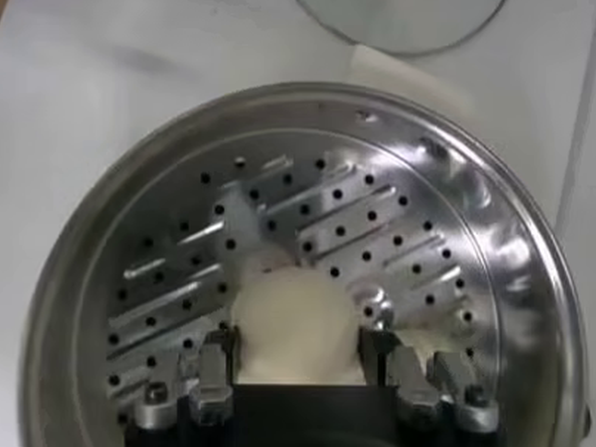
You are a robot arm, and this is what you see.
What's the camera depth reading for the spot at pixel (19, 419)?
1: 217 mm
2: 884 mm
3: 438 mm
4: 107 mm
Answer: 1: 217 mm
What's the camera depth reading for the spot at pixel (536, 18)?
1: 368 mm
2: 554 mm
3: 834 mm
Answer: 2: 554 mm
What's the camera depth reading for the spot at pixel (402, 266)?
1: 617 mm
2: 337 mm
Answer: 2: 337 mm
